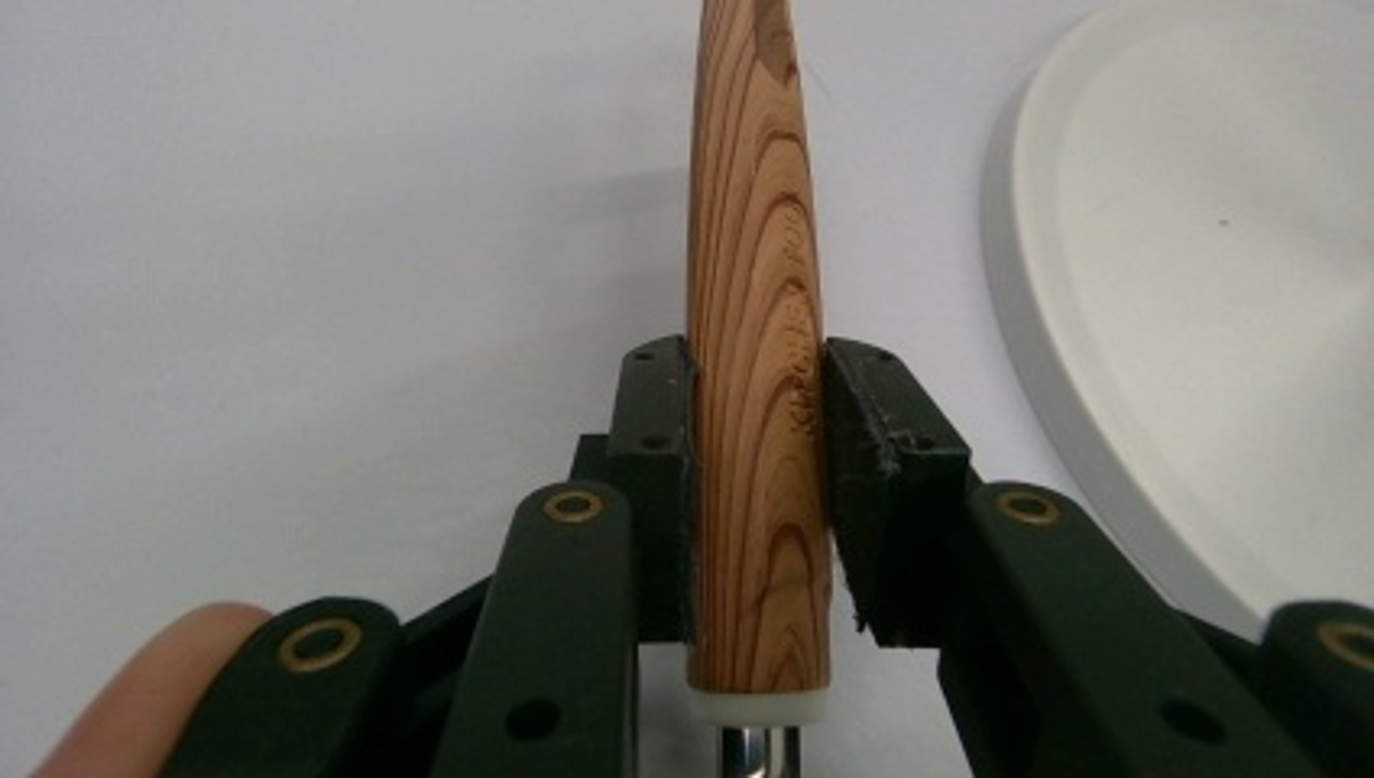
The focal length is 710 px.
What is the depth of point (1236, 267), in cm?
16.2
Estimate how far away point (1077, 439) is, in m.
0.14
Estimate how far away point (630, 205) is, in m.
0.15
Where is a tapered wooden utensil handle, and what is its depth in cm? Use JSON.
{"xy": [763, 403], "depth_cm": 9.6}
